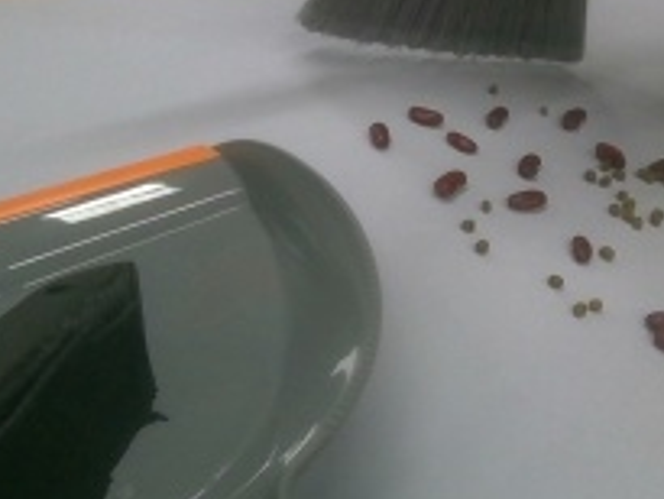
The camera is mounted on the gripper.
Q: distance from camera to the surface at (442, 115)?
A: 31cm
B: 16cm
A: A
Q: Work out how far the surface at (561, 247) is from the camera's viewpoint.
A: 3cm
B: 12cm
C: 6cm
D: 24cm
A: D
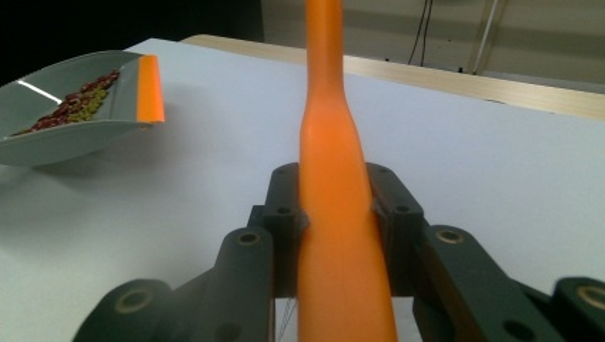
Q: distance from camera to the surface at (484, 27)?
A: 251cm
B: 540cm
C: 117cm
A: C
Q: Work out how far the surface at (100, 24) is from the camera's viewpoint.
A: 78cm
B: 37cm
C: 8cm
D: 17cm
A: A
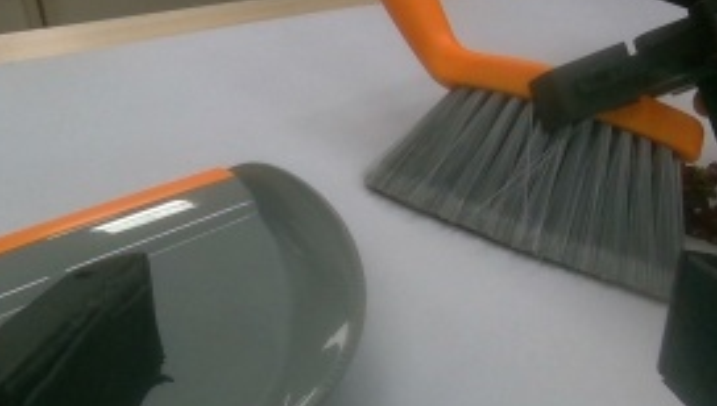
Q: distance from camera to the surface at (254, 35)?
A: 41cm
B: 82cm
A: A
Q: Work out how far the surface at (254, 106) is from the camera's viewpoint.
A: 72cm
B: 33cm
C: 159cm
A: B
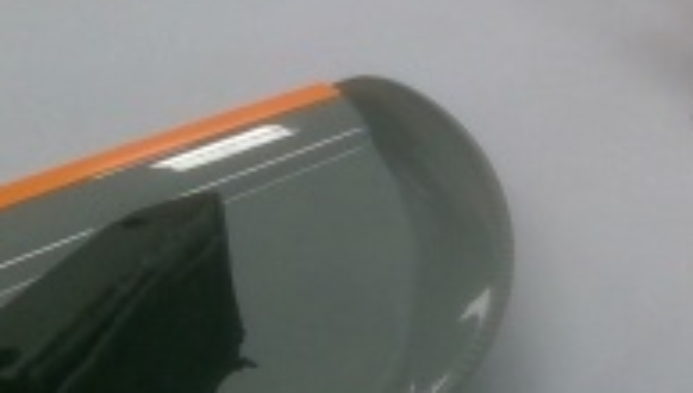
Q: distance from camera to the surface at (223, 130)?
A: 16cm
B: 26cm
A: B
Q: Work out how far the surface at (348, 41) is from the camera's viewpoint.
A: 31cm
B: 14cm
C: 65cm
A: A
